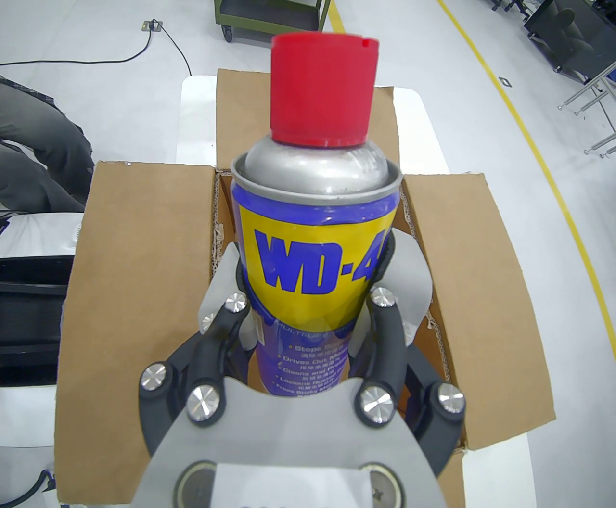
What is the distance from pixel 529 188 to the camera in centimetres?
151.3

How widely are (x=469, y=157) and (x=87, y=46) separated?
7.893 ft

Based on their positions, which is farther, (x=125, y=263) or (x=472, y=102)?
(x=472, y=102)

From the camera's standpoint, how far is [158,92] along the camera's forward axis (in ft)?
3.755

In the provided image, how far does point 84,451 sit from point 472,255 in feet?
1.356

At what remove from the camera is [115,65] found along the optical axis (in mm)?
1144

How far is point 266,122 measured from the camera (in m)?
0.268

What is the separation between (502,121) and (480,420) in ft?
7.622

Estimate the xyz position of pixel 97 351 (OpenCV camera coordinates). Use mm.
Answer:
(-167, 84, 181)

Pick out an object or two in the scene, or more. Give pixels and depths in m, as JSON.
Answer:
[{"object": "spray can", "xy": [313, 231], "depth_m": 0.071}]

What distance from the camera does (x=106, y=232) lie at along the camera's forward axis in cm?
21.0

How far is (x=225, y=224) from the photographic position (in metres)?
0.263

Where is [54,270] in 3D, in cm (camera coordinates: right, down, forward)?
(-64.9, 5.7, 57.0)

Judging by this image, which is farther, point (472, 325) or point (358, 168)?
point (472, 325)

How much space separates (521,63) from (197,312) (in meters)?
3.554

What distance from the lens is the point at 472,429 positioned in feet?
0.681

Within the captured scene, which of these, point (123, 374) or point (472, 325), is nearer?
point (123, 374)

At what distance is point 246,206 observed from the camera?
0.249 feet
